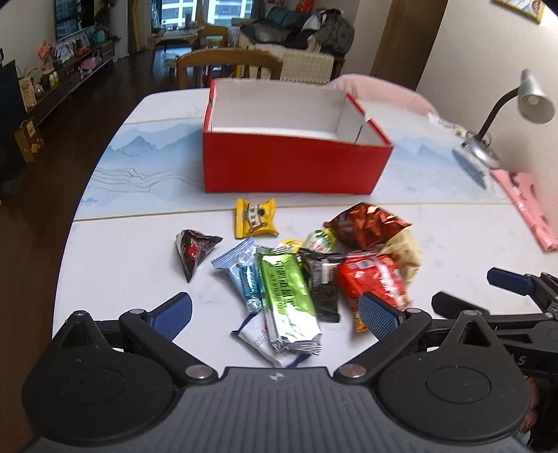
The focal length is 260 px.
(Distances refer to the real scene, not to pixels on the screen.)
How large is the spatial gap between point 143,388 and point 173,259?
0.894ft

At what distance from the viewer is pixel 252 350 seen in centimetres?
25.1

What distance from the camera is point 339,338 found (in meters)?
0.27

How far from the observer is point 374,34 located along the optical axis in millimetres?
1691

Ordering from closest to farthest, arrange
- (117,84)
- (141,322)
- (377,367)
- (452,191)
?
(377,367) → (141,322) → (452,191) → (117,84)

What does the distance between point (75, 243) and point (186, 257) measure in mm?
185

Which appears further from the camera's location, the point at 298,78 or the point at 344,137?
the point at 298,78

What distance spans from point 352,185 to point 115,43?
475.4cm

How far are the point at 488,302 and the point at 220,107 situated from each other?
619mm

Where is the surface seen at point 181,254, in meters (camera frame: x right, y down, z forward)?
(-0.109, 0.026, 0.285)

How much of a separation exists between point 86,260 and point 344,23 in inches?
94.04

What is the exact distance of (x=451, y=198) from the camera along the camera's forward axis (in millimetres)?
487

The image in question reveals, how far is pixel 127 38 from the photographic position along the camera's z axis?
298.0cm

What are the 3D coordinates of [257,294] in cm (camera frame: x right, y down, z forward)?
(-2.0, 6.5, 26.7)

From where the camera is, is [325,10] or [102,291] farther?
[325,10]

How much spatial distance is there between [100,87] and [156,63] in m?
1.00

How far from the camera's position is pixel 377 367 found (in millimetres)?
60

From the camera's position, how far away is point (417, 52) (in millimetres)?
1839

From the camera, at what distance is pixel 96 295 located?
25.3cm

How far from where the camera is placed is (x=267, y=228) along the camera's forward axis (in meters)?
0.34

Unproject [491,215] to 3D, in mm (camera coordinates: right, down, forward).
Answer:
(539, -40, 485)

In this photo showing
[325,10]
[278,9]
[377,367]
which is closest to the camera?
[377,367]

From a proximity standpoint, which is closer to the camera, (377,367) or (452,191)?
(377,367)
